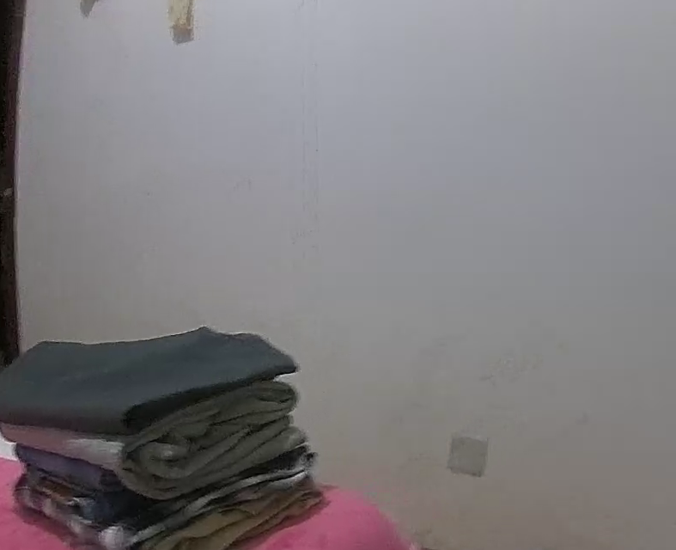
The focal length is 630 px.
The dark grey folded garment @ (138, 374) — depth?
Roughly 1.8 feet.
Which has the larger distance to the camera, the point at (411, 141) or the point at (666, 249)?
The point at (411, 141).
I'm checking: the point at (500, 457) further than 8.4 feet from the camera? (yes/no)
No.
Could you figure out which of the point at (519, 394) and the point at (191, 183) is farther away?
The point at (191, 183).
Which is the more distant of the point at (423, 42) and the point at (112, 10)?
The point at (112, 10).
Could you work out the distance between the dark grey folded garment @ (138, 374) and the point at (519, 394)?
Roughly 2.9 feet.
